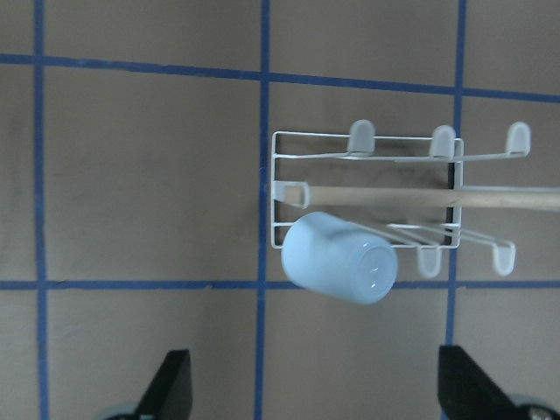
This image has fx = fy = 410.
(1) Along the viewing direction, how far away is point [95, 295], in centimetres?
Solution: Roughly 44.8 centimetres
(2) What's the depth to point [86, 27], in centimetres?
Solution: Roughly 42.7 centimetres
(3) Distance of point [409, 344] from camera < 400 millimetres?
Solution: No
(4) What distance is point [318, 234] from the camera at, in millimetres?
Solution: Roughly 362 millimetres
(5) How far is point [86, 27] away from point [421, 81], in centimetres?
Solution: Roughly 37.9 centimetres
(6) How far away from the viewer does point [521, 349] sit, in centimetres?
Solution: Roughly 52.9 centimetres
